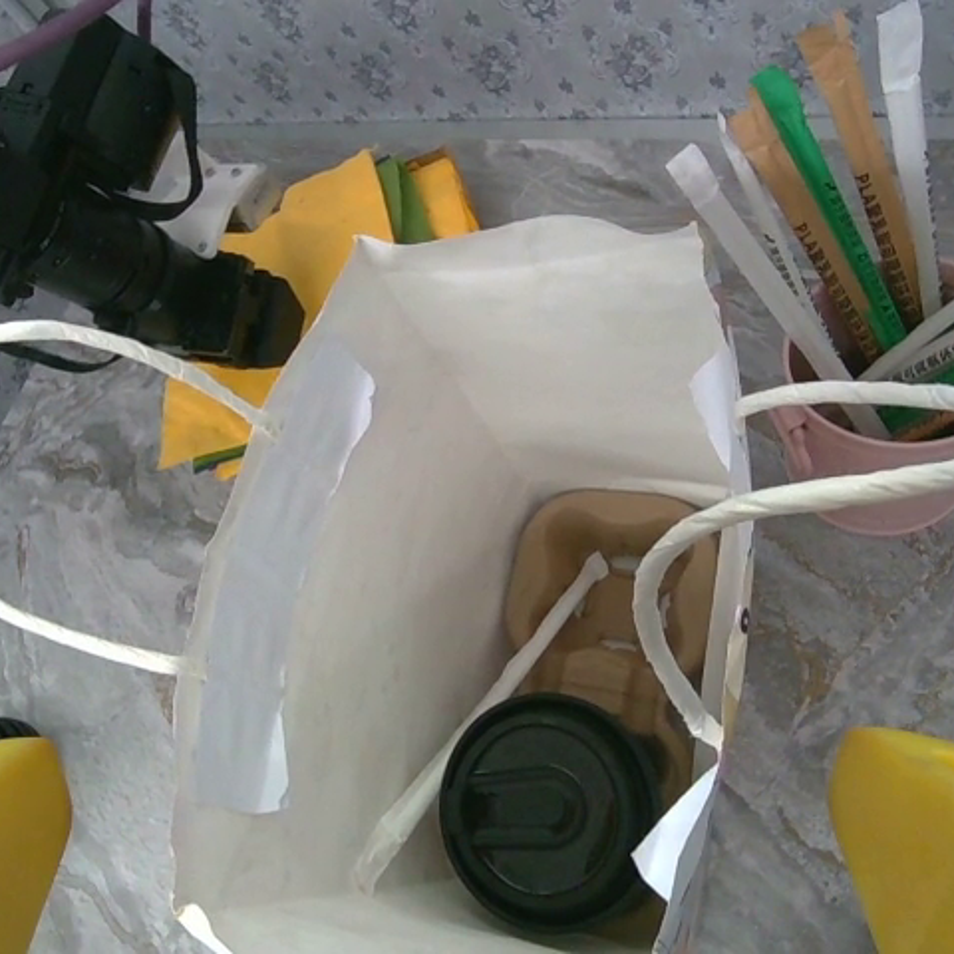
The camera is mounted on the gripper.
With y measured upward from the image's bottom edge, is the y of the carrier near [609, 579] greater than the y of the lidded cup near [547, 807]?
Yes
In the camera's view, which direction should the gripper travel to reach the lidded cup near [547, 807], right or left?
Right
